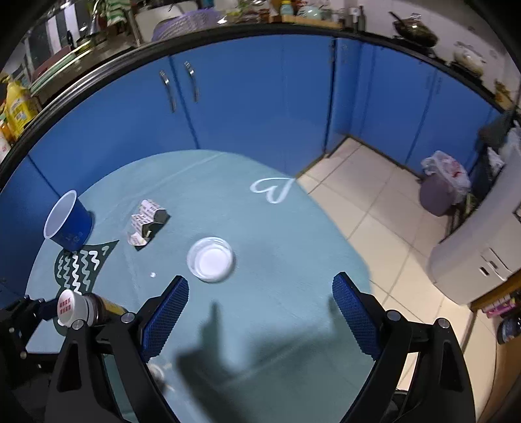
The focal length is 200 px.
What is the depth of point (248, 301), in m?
0.154
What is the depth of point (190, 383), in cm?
11.3
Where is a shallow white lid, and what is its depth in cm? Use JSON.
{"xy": [211, 259], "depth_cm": 16.9}
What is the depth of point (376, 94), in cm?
88.4
